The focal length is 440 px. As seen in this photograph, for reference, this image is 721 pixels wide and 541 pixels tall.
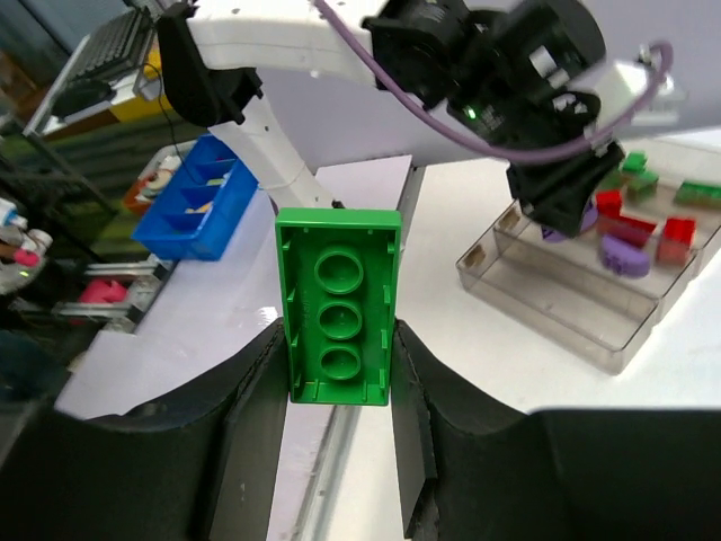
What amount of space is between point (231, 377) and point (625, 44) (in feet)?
2.492

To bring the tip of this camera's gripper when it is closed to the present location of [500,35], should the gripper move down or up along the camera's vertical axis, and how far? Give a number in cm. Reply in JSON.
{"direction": "up", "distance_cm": 19.2}

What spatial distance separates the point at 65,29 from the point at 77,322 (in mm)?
4180

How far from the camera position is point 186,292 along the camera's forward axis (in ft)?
2.999

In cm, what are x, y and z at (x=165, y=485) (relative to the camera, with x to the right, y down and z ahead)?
(-2.5, 2.7, 5.6)

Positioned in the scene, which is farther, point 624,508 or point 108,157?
point 108,157

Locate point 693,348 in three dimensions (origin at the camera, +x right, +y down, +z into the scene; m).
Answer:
(0.370, 0.080, 0.486)

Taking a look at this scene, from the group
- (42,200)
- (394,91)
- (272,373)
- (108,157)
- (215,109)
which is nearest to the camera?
(272,373)

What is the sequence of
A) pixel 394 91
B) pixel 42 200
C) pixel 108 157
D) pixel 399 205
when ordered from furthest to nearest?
pixel 108 157 → pixel 42 200 → pixel 399 205 → pixel 394 91

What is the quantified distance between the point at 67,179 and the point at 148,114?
1522 mm

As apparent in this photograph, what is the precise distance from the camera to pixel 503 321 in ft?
1.954

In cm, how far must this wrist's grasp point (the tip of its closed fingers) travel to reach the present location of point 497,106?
28.8

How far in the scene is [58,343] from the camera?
1042 mm

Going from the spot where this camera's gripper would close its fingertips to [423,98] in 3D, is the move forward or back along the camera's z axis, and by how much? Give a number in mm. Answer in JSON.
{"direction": "forward", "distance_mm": 217}

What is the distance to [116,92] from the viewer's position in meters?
0.699

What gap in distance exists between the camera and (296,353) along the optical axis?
132mm

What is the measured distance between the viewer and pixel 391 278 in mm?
119

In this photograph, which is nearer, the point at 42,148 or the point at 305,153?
the point at 305,153

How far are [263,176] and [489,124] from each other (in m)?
0.296

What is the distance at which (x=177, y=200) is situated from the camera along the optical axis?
3.375 feet

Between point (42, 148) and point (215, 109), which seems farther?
point (42, 148)

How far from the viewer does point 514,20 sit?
12.22 inches

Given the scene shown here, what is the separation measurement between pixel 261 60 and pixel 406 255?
0.404 metres

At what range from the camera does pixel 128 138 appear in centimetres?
393.7

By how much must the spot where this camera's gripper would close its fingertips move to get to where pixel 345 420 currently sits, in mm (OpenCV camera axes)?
(-15, 181, 457)

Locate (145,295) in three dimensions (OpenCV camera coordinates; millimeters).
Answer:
(-464, 40, 946)

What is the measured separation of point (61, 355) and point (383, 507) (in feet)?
2.862
